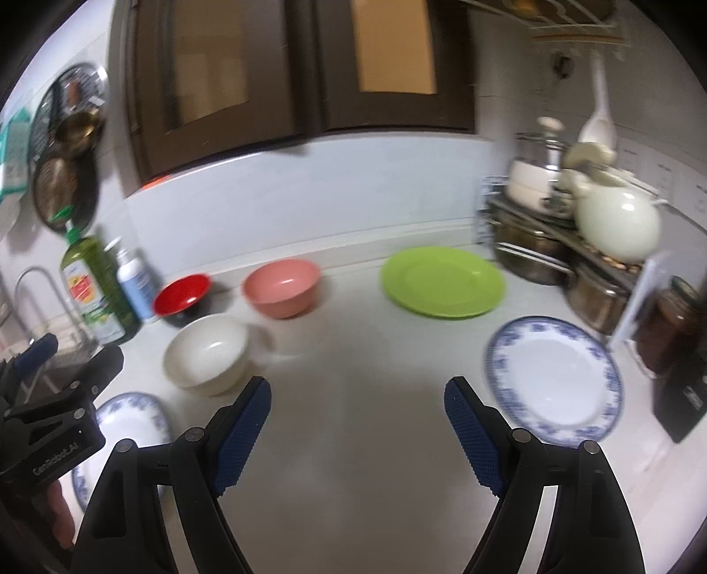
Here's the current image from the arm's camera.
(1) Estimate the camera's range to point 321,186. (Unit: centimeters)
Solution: around 46 cm
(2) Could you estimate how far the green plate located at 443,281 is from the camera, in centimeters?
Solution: around 47 cm
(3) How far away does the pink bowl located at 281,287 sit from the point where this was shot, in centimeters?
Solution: around 47 cm
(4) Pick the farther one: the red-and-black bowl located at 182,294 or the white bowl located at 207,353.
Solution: the red-and-black bowl
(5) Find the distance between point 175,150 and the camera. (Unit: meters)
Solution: around 0.37 m
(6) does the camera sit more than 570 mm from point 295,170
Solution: no
